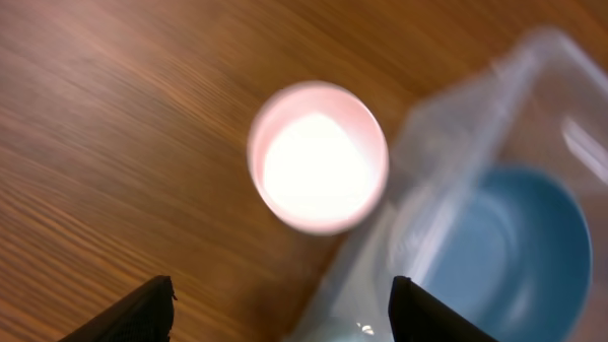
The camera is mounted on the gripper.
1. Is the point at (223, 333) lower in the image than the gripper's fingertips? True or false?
true
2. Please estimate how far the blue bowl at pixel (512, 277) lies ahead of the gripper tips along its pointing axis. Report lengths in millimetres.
186
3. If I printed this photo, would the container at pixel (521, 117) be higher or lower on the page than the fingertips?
higher
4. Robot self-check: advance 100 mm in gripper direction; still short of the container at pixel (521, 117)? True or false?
true
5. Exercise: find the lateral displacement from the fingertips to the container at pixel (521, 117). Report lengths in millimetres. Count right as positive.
277
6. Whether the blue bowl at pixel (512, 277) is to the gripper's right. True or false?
true
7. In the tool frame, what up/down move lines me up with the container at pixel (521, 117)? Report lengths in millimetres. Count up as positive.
-34
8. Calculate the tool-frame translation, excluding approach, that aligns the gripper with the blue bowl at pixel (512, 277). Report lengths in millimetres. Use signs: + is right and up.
236, -170
